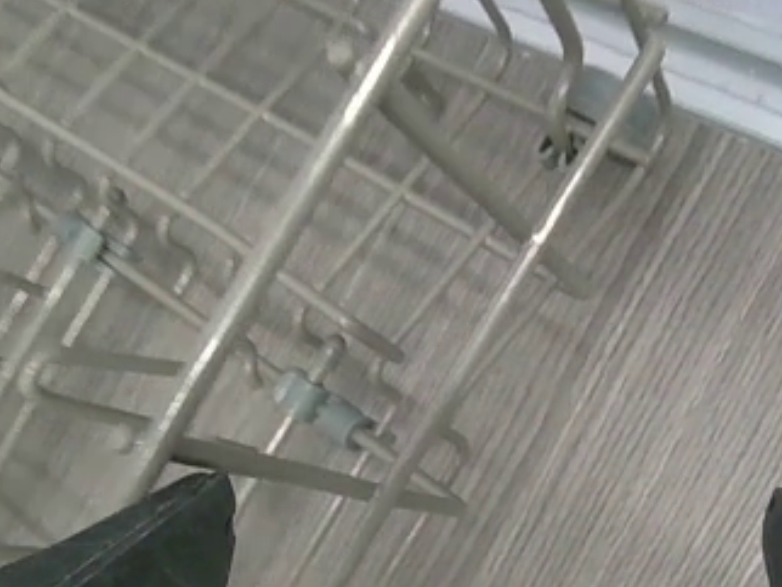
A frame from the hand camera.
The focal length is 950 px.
[request] What's the remaining forward stroke to the dish rack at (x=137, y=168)?
[reply] 21.4 cm
[request] How much lateral travel brings the tool tip in line with the dish rack?
[reply] left by 14.0 cm
